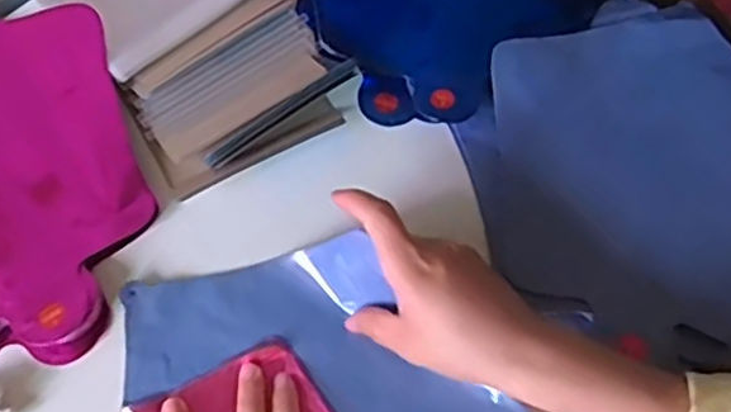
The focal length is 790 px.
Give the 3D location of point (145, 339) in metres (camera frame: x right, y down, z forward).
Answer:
(-0.127, 0.077, 0.464)

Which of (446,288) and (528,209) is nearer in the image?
(446,288)

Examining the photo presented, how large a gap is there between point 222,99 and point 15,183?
13.5cm

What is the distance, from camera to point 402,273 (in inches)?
16.01

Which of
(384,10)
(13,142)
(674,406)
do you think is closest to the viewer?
(674,406)

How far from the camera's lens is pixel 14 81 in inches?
20.70

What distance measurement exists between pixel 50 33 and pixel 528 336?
1.215 feet

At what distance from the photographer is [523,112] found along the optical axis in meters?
0.514

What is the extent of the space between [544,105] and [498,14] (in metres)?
0.092

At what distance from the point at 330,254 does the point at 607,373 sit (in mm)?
174

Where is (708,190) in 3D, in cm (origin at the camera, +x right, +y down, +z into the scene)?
(22.7, -1.0, 50.6)

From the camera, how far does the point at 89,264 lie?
47.8cm

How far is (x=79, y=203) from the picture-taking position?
0.491 meters

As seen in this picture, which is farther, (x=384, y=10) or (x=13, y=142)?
(x=384, y=10)

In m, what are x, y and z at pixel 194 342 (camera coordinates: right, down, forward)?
(-0.099, 0.080, 0.464)

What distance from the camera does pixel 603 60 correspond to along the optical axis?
0.531m

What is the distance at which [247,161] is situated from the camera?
19.94 inches

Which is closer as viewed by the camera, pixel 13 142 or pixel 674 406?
pixel 674 406

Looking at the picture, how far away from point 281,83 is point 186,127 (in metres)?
0.068

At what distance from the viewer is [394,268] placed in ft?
1.342

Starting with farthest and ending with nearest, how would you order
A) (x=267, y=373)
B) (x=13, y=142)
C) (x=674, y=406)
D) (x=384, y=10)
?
(x=384, y=10) → (x=13, y=142) → (x=267, y=373) → (x=674, y=406)

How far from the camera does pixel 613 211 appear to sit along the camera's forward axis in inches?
19.69

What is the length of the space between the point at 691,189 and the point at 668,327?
0.338 ft
